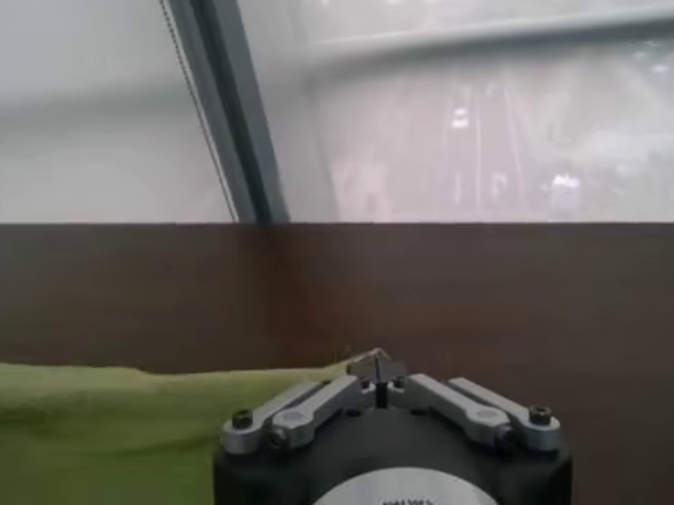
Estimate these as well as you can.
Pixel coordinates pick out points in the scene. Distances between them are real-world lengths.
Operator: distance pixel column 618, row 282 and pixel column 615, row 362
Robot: About 10.1 centimetres.
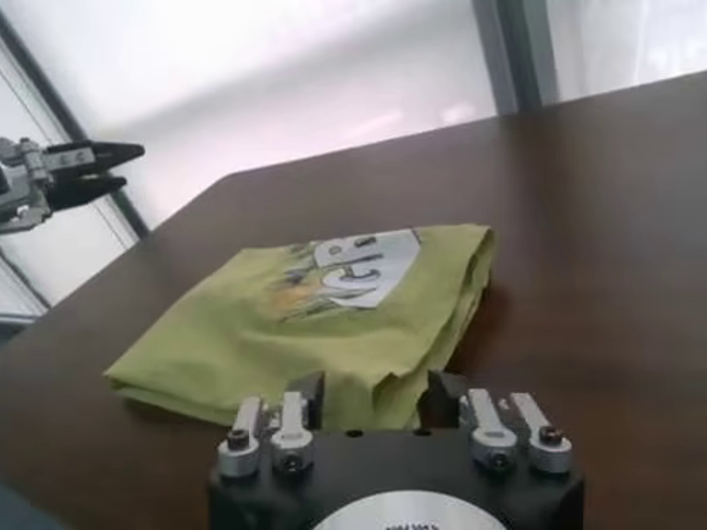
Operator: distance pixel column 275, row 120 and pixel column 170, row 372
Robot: About 74.9 centimetres.
